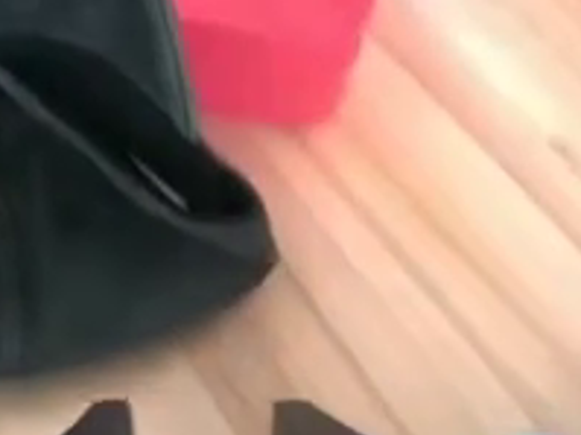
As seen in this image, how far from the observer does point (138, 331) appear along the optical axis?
1.103 feet

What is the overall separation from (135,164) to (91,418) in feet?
0.801

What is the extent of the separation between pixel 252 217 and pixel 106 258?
58 mm

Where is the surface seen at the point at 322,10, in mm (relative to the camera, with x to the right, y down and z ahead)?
(11, -89, 424)

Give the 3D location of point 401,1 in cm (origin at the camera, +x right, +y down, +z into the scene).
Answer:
(4.5, -9.2, 43.1)

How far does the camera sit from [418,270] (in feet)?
1.221

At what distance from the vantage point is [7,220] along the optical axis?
354 millimetres

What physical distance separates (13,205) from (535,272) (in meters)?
0.199

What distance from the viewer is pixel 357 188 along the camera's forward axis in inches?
15.28

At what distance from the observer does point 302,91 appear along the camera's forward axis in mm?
379

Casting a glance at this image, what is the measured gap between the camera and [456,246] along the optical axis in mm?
377

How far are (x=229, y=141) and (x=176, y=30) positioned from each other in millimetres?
88

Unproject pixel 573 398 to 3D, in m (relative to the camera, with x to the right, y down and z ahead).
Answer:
(0.097, 0.064, 0.351)

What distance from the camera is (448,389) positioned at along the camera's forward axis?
351 millimetres

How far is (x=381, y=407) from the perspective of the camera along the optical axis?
0.347 meters

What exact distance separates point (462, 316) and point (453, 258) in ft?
0.078

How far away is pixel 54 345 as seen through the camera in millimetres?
330
